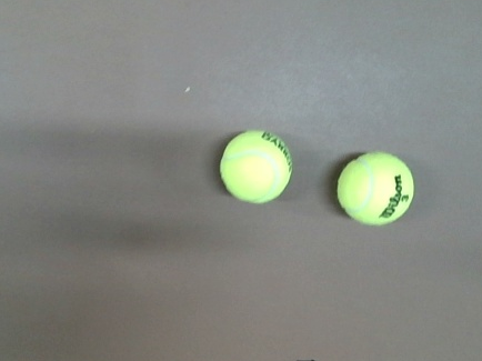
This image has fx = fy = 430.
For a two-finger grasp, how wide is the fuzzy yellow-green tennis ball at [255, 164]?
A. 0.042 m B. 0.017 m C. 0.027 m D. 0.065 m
D
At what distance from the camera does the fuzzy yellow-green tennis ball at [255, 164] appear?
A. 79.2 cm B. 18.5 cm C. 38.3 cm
C
